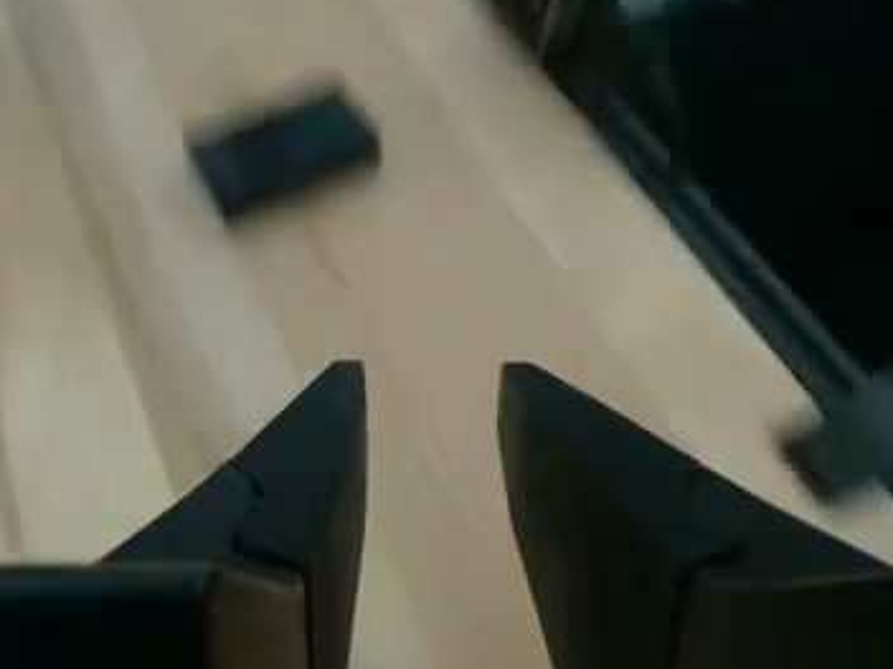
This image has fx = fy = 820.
1. How much does the black block located at (282,150) measure along its longest side? Roughly is fine. Write numbers in words.
Six centimetres
2. Can you tell how far the black block located at (282,150) is from the camera? Roughly is fine. Write numbers in words.
Twenty-eight centimetres
